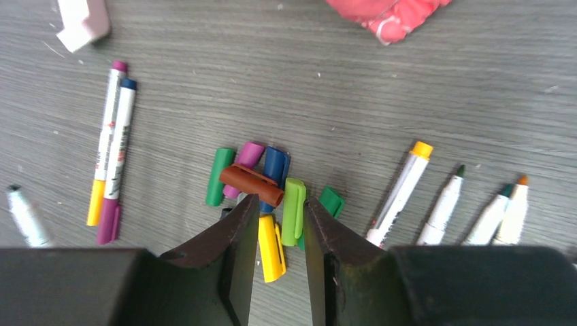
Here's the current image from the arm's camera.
Query: Looking at this frame, should the TCP go left to align with the magenta cap at (251, 152)?
Result: yes
Query: Could you estimate how far the white pen at (435, 225) is from the fingertips of the gripper?
Result: 83 mm
Query: Please say if the yellow cap at (96, 198) is on the left or right of the tool.
Result: left
Query: 100 mm forward along the gripper axis — would that still leave it short of the yellow cap at (96, 198)?
Result: no
Query: From this vantage point, how far off is the magenta cap at (251, 152)?
Result: 190 mm
